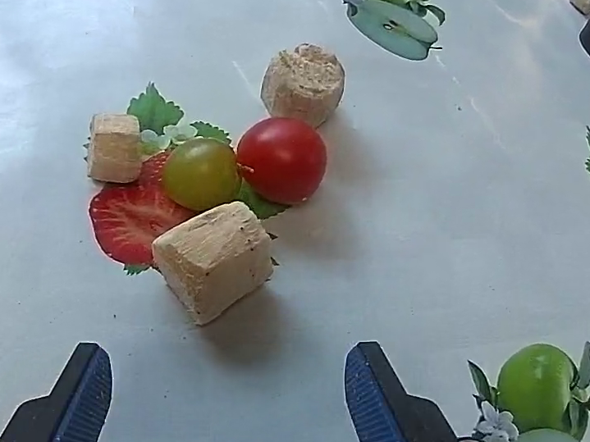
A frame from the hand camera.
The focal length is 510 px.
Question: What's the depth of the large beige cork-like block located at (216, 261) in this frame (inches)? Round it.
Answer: Somewhere near 6 in.

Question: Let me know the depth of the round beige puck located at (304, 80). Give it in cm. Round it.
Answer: Close to 19 cm.

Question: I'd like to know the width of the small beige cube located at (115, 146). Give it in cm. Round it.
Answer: 2 cm wide.

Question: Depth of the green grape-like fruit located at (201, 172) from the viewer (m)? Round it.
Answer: Roughly 0.17 m from the viewpoint.

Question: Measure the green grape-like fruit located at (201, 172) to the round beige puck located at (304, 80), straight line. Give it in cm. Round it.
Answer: Approximately 6 cm.

